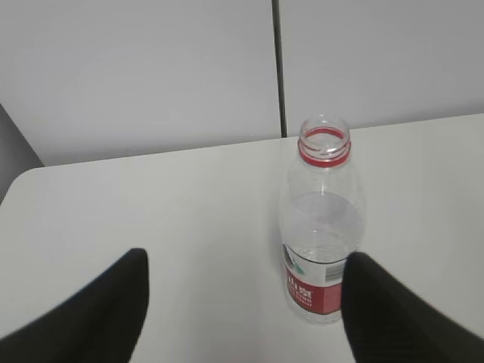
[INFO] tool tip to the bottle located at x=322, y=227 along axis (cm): 12
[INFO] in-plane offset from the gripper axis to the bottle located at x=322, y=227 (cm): right by 5 / down by 5
